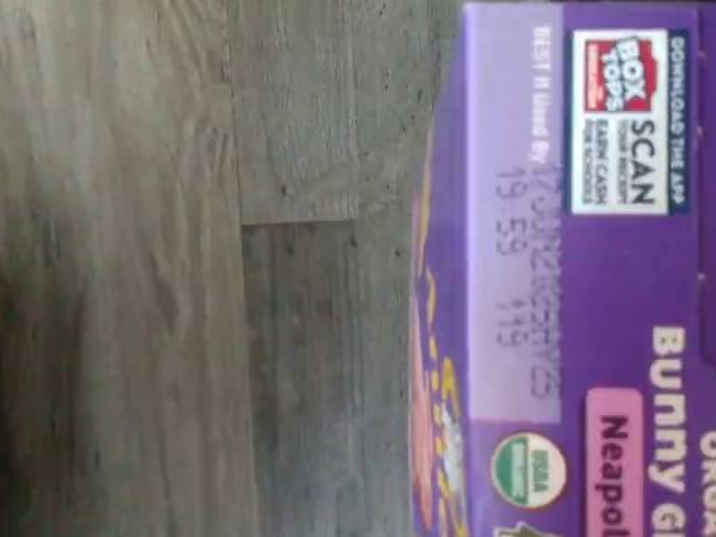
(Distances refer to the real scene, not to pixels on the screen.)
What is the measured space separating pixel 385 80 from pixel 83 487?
1.176 feet

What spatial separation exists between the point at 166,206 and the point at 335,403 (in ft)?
0.60

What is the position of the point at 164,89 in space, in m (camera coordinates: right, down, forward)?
(-0.135, -0.125, 0.590)

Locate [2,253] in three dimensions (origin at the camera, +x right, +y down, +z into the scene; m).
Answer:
(-0.247, -0.010, 0.591)

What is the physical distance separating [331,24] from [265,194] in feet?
0.42

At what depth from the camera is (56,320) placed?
593 mm

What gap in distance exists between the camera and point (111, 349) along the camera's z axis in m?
0.59

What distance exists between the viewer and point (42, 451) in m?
0.59

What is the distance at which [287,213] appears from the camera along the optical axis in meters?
0.59

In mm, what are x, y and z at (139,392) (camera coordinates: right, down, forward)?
(-155, 88, 596)

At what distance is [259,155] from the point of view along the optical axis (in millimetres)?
594

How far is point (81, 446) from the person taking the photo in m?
0.60

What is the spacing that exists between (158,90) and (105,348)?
184mm

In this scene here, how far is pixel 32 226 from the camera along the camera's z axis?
1.937 ft

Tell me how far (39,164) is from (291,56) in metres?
0.19

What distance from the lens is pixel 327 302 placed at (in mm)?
598

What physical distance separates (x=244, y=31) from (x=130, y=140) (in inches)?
4.34

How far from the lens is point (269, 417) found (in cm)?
60.0
